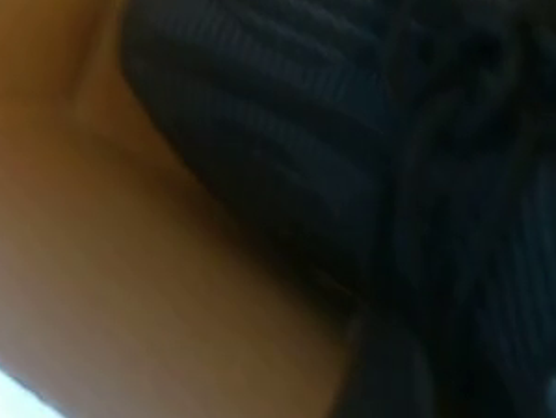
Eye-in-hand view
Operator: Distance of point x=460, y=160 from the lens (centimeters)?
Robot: 18.1 centimeters
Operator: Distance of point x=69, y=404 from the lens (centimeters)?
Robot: 16.8 centimeters
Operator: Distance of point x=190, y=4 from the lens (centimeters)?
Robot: 23.4 centimeters
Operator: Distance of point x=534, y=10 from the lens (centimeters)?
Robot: 18.4 centimeters
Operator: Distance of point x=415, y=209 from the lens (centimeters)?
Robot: 18.8 centimeters
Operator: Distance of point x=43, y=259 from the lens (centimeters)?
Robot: 21.2 centimeters
